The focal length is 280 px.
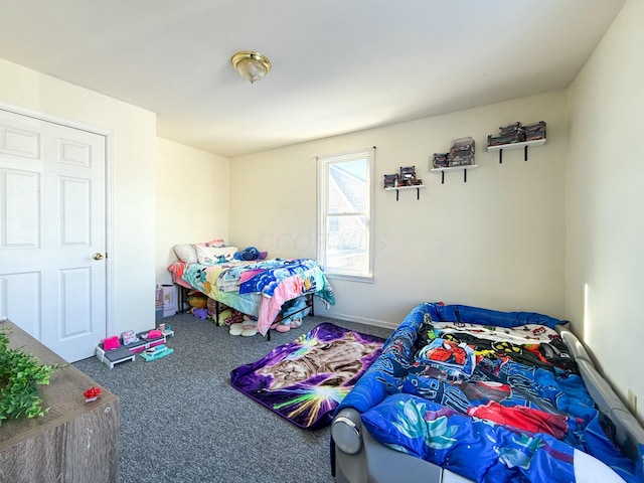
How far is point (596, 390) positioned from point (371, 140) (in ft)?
10.1

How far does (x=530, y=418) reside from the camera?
4.57 ft

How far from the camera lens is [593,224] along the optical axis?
1.99 metres

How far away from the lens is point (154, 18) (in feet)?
5.67

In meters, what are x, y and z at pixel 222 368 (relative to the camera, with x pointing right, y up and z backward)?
(-0.89, -1.15, -2.48)

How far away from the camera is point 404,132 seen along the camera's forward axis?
3338 mm

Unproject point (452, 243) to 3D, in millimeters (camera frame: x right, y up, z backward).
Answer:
(1467, -17, -3104)

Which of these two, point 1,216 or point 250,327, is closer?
point 1,216

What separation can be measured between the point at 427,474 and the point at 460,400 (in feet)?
1.80

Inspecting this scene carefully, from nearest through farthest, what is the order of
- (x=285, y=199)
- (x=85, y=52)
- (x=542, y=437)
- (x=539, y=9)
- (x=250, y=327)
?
(x=542, y=437), (x=539, y=9), (x=85, y=52), (x=250, y=327), (x=285, y=199)

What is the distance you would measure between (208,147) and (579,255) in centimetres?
470

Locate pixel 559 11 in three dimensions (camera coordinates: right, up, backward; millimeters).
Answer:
(1428, 1380, -1654)

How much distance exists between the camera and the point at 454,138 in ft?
10.0

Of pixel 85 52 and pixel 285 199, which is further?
pixel 285 199

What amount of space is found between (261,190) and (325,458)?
149 inches

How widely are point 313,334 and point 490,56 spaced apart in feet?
10.0

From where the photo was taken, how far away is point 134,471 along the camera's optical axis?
1434 millimetres

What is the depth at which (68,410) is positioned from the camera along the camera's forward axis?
0.87 metres

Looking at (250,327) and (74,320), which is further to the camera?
(250,327)

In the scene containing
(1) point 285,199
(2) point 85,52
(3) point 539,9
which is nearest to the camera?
(3) point 539,9

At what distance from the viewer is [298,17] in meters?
1.71

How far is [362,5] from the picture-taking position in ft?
5.29

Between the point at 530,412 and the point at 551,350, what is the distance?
85 cm
